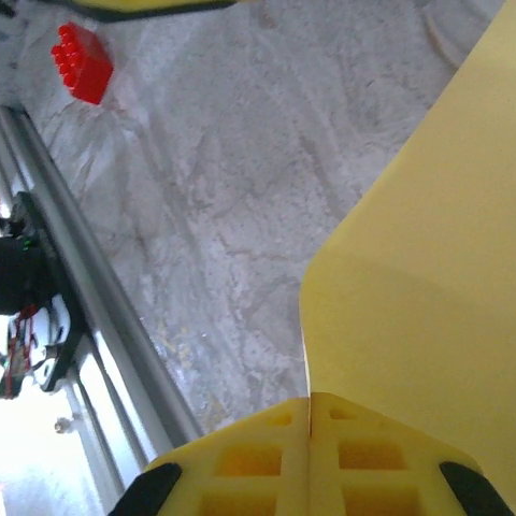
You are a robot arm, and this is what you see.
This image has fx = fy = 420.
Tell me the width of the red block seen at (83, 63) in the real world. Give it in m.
About 0.035 m.
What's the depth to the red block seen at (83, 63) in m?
About 0.288 m.
